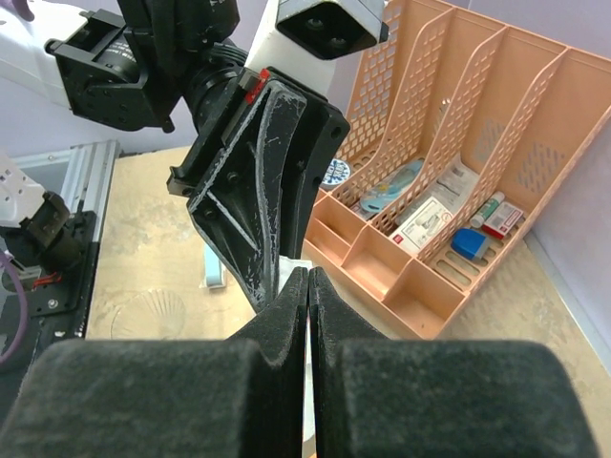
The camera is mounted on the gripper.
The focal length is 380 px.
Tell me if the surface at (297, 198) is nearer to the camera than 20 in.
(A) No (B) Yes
B
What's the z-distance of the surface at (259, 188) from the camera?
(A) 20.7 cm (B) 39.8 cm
A
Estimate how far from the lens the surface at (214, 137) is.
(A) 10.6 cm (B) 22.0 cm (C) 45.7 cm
B
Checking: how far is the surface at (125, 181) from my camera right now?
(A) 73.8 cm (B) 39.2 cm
A
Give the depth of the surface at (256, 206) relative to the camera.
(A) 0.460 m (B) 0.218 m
B
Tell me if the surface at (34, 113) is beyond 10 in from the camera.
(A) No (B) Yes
B
